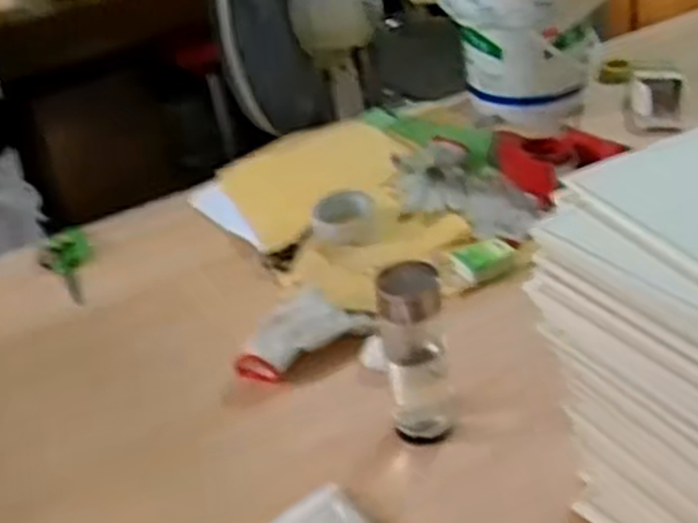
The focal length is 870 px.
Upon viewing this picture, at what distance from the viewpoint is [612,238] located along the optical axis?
63.3 cm

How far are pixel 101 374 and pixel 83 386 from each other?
26 millimetres

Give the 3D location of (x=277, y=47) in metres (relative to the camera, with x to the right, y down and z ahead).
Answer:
(-0.133, -0.397, 1.606)

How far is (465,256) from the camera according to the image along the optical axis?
1.113 metres

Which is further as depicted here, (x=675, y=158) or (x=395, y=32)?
(x=395, y=32)

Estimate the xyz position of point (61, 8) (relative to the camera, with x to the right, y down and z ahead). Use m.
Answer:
(-0.803, -0.708, 2.456)

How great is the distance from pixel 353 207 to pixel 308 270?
122mm

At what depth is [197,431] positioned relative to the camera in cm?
117.6

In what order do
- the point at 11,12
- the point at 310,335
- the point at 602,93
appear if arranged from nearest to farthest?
1. the point at 310,335
2. the point at 602,93
3. the point at 11,12

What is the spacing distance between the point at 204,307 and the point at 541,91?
65.4cm

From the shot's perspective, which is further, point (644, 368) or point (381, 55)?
point (381, 55)

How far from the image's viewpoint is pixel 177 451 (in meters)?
1.177

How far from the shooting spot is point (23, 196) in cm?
244.1

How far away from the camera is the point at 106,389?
3.905ft

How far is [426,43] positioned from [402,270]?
1988mm

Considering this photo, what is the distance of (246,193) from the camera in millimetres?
1346

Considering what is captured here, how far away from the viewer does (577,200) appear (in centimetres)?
68.6

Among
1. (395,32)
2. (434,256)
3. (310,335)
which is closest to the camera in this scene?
(310,335)

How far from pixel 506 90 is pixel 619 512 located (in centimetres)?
82.7

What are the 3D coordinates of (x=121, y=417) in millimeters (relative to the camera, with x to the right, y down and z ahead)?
(-300, 206, 1186)

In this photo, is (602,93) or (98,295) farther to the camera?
(602,93)

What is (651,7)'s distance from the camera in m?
2.275

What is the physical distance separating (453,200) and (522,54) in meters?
0.302
